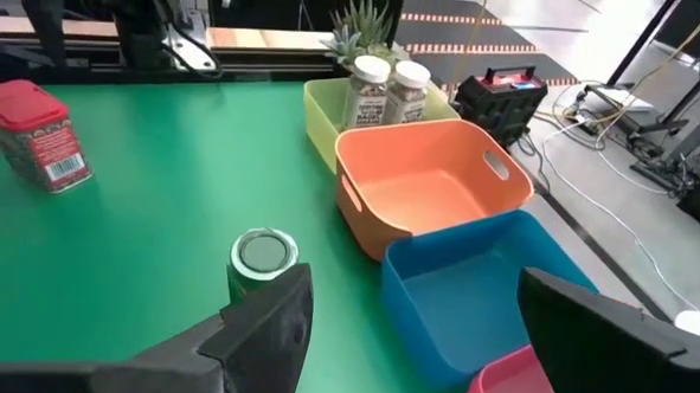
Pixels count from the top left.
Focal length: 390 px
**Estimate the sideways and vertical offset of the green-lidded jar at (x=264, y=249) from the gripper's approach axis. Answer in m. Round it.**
The alignment correction needed for the green-lidded jar at (x=264, y=249) in the gripper frame is 0.09 meters to the left and 0.06 meters down.

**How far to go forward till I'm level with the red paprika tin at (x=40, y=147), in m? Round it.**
To be level with the red paprika tin at (x=40, y=147), the gripper must still advance 0.24 meters.

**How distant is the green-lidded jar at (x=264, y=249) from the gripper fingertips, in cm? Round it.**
The green-lidded jar at (x=264, y=249) lies roughly 18 centimeters from the fingertips.

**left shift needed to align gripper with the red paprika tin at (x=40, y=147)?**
Yes

